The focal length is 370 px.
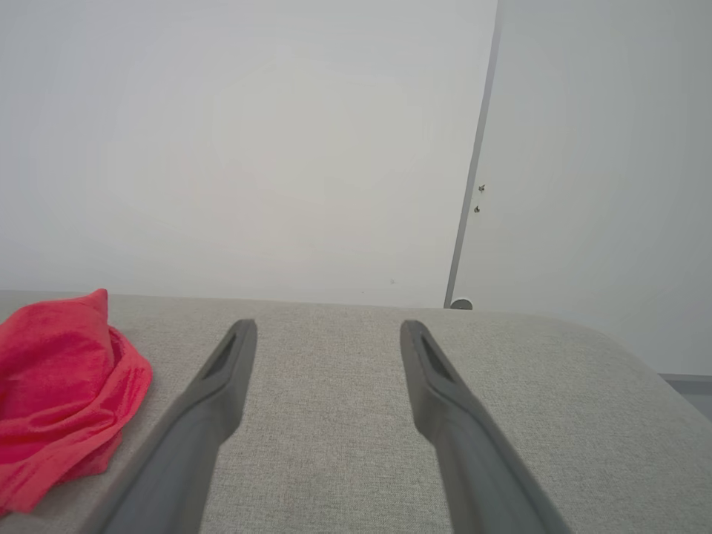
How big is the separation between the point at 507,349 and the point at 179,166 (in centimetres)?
53.5

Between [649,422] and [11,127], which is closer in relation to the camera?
[649,422]

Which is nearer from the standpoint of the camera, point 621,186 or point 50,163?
point 50,163

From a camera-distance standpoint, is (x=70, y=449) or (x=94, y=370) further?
(x=94, y=370)

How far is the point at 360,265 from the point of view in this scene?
0.646m

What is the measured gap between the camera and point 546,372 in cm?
35.5

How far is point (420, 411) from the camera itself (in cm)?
8.7

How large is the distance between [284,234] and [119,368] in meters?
0.392

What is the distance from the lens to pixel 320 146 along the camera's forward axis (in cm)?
57.5

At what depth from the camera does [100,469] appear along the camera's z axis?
0.655 ft

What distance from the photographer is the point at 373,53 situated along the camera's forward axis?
53.6 centimetres

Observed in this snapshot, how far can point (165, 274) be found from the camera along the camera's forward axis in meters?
0.633

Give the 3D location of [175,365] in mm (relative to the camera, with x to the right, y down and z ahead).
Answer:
(-159, 86, 304)

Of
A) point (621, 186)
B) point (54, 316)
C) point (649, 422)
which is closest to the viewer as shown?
point (54, 316)

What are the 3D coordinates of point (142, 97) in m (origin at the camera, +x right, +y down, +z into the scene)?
(-0.318, -0.254, 0.535)

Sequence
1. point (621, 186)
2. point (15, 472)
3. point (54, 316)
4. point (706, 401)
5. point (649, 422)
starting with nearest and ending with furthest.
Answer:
point (15, 472) < point (54, 316) < point (649, 422) < point (621, 186) < point (706, 401)

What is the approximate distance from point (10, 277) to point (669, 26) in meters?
1.187

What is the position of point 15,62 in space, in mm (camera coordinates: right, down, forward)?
(-503, -306, 504)

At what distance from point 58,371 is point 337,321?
0.864 ft

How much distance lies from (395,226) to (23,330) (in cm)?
50.8

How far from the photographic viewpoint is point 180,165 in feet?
1.875

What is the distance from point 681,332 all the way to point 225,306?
0.914 metres

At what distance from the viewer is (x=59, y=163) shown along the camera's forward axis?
55.7 centimetres
